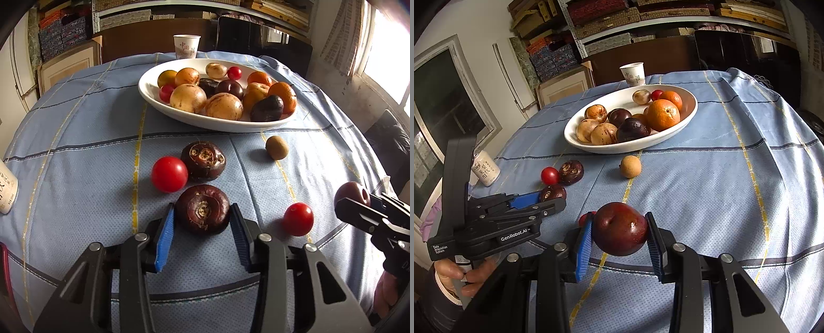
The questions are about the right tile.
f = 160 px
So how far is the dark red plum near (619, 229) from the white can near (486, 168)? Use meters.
0.401m
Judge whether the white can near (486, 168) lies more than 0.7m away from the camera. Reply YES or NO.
NO
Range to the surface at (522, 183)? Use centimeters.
28.4cm
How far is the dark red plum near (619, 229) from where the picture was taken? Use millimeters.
100mm
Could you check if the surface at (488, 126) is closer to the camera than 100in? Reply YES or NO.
YES
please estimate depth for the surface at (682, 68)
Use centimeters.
100.4cm
